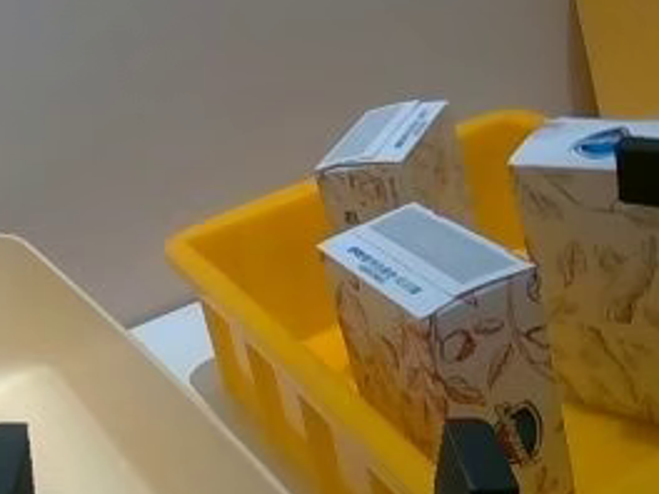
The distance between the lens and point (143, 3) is 18.1 in.
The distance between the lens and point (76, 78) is 17.9 in.
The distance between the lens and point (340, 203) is 14.4 in.
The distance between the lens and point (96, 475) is 15.2 in.
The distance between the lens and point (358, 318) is 11.6 in.
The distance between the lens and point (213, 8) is 18.8 in.
